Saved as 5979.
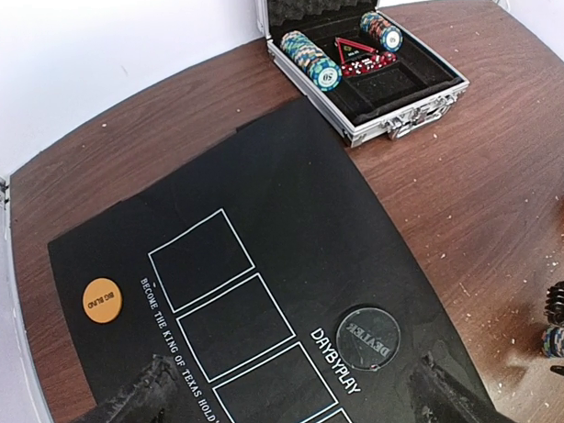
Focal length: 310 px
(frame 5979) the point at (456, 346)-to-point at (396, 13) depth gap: 0.221 m
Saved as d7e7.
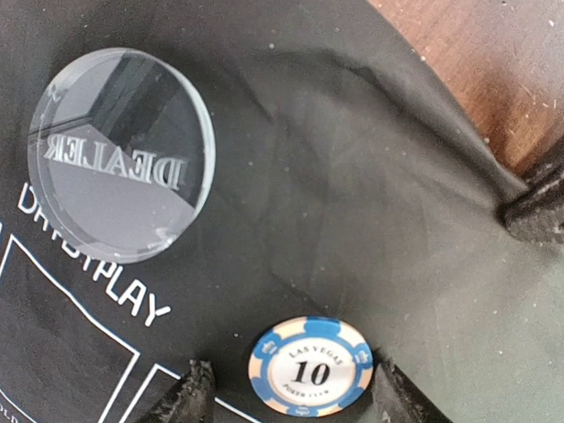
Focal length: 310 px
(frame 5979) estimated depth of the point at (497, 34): 0.462 m
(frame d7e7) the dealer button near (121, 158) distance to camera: 0.078 m
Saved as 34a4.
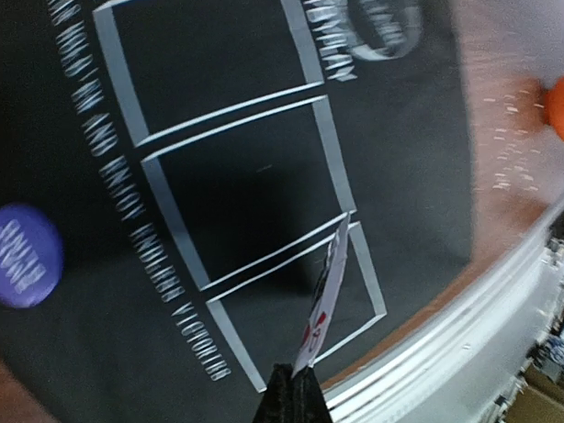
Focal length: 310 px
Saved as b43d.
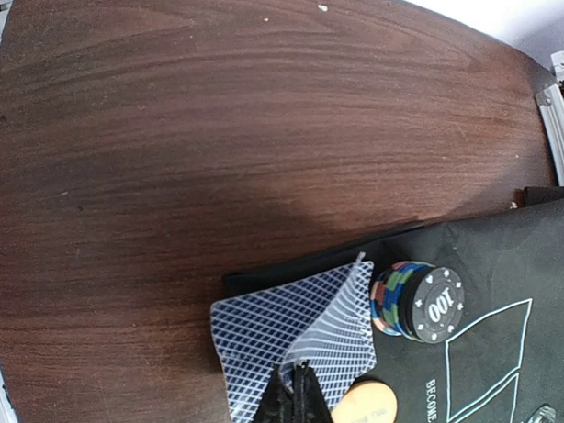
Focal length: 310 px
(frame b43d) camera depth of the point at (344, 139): 0.162 m
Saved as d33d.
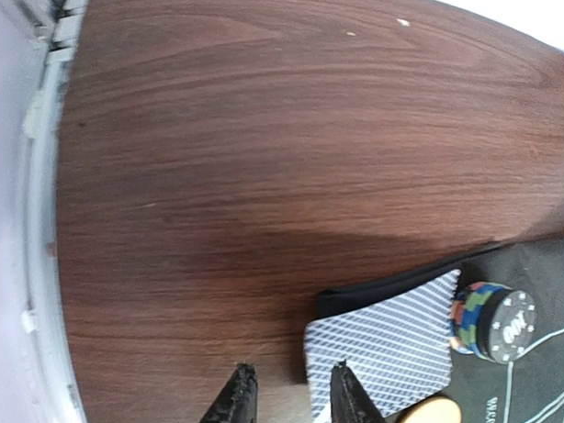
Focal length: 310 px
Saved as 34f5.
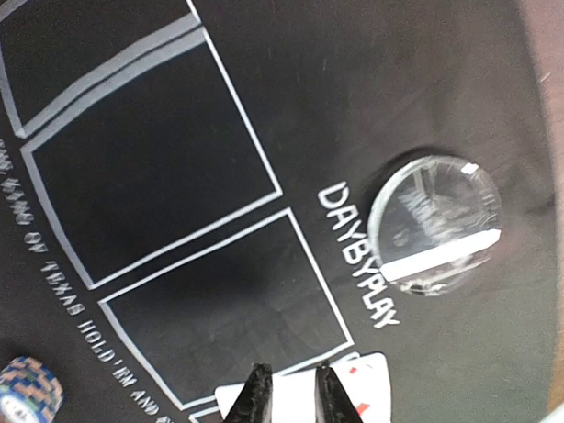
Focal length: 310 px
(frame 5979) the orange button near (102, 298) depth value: 0.288 m
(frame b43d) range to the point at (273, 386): 0.075 m
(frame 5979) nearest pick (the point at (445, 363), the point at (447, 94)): the point at (445, 363)
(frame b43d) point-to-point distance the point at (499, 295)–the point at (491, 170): 0.096 m
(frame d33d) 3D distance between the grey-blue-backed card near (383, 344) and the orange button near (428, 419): 0.066 m
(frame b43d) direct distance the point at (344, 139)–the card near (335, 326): 0.097 m
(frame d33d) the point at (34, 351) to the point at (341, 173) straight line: 0.193 m
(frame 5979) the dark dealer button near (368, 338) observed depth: 0.262 m
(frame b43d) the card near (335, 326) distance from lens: 0.122 m
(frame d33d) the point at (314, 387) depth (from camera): 0.112 m
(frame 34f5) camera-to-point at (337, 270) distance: 0.125 m
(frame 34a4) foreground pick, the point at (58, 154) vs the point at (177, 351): the point at (58, 154)
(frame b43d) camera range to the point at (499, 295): 0.181 m
